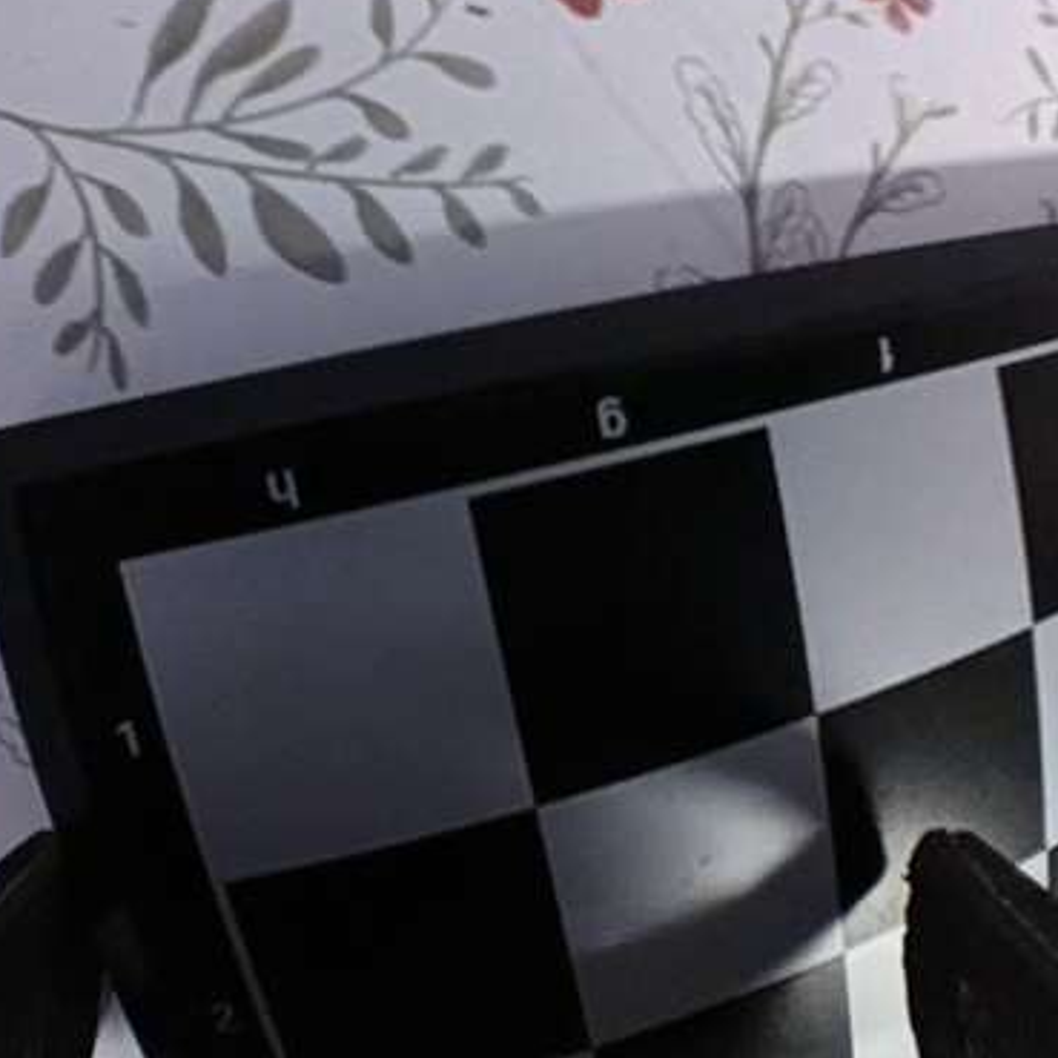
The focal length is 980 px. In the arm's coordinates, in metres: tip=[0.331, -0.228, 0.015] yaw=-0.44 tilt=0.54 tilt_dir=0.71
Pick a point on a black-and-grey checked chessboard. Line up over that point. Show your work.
Black-and-grey checked chessboard: at (572, 761)
Going straight down, the gripper lands at: (504, 899)
Error right in the image ≈ 0.007 m
Error up in the image ≈ 0.015 m
Image right, in the arm's axes = (cos(yaw), sin(yaw)) = (cos(-0.44), sin(-0.44)) = (0.905, -0.426)
Image up, in the arm's axes = (-sin(yaw), cos(yaw)) = (0.426, 0.905)
Move = error right × image right + error up × image up = 0.007 × (0.905, -0.426) + 0.015 × (0.426, 0.905) = (0.013, 0.011) m
New position = tip + move = (0.331, -0.228) + (0.013, 0.011) = (0.344, -0.217) m
Length of the move = √(0.013² + 0.011²) = 0.017 m
Lined up before moving (within 0.02 m)? 0.017 < 0.02, so yes
